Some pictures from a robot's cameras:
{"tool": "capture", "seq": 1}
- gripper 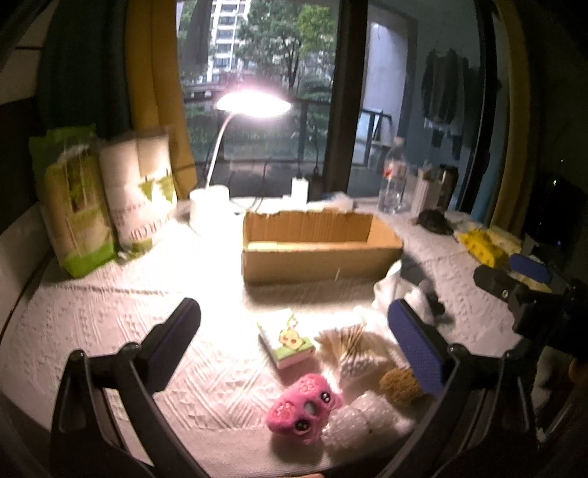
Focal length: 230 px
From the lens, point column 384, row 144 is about 2.101 meters away.
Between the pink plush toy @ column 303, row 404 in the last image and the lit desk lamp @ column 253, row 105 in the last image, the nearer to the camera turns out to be the pink plush toy.
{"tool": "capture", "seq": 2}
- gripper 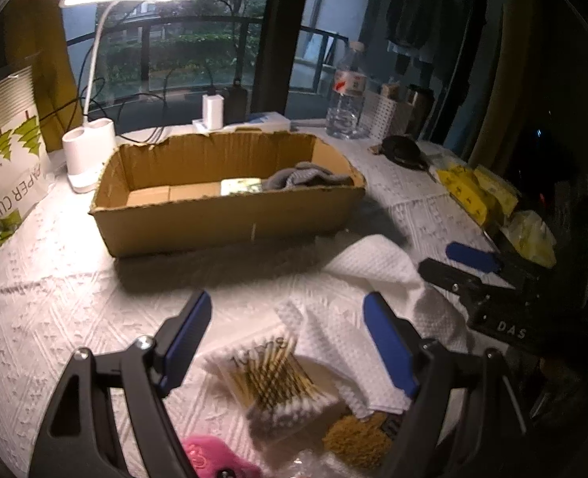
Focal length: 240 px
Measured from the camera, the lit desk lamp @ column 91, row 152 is 0.243 meters away.
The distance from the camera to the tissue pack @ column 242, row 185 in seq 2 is 0.256 meters.
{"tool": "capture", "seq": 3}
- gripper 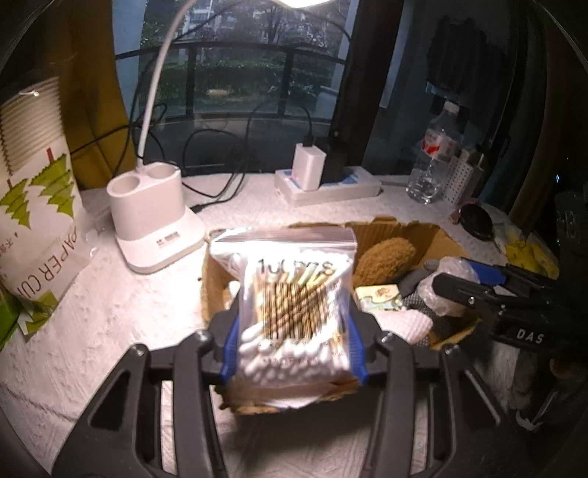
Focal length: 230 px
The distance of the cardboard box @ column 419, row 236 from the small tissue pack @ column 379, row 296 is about 0.099 meters.
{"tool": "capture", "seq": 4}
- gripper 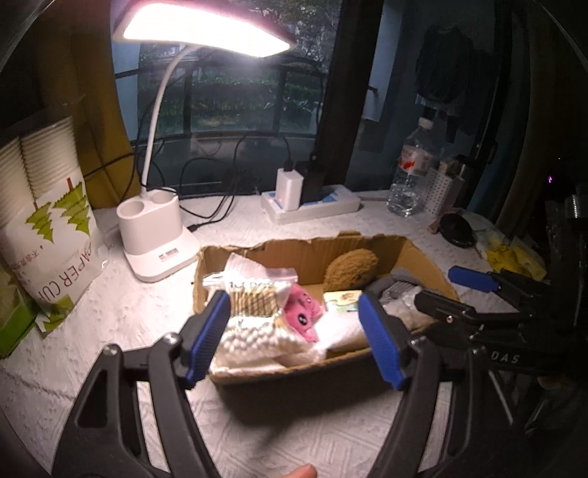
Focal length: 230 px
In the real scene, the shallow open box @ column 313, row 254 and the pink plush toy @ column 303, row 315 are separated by 0.076 meters, point to point.
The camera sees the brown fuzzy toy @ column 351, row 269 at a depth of 0.237 meters.
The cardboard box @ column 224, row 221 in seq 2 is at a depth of 0.199 meters.
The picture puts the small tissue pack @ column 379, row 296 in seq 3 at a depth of 0.192 meters.
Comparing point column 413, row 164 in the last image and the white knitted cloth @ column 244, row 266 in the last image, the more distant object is point column 413, row 164 in the last image.
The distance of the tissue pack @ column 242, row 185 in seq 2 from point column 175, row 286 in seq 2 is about 0.130 meters.
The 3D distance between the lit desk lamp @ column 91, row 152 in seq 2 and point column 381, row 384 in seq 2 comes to 0.434 meters.
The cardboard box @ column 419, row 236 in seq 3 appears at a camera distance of 0.235 meters.
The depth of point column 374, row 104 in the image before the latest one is 0.395 meters.
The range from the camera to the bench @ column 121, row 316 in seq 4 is 0.186 meters.
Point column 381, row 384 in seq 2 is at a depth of 0.127 meters.
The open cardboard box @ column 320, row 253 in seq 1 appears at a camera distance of 0.311 meters.
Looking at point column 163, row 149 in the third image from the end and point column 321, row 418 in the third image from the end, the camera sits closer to point column 321, row 418 in the third image from the end.
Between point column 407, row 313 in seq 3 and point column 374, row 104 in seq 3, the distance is 0.431 meters.
